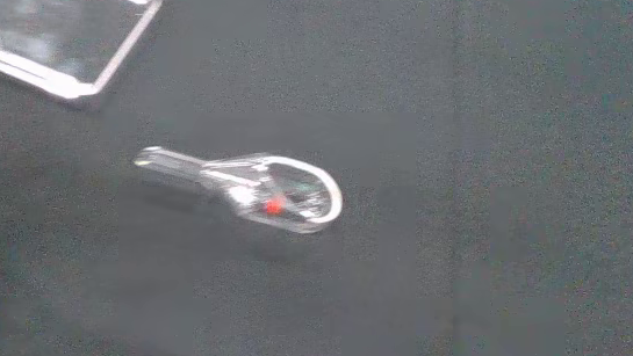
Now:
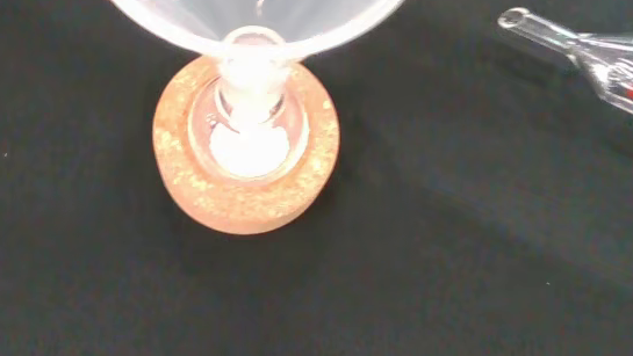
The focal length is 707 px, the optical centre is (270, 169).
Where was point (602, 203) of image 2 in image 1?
[259, 308]
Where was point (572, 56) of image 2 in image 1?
[208, 183]
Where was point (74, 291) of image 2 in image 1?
out of view
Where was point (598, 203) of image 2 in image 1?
[255, 308]
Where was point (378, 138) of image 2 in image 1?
[27, 283]
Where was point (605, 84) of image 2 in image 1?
[244, 203]
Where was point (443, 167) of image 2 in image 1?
[99, 300]
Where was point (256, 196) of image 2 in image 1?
out of view
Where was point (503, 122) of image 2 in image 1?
[157, 249]
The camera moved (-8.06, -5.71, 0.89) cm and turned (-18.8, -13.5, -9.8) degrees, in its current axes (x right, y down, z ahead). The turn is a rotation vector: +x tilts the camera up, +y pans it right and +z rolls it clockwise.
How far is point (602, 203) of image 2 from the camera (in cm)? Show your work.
In image 1: (259, 308)
Lens distortion: small
With the camera's turn undone = (259, 308) rotated by (18.8, 13.5, 9.8) degrees = (424, 85)
Parallax in x = 424 - 602 = -178 px
Pixels from centre = 424 - 270 = 154 px
Depth = (focal length · move right - pixels from centre · move ahead) / parallax = (707 · (-8.06) - 154 · 0.89) / (-178) = (-5698.42 - 137.06) / (-178) = -5835.48 / (-178) = 32.8 cm
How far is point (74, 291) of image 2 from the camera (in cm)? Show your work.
In image 1: out of view, so can't triangulate
Estimated depth ≈ 30.5 cm
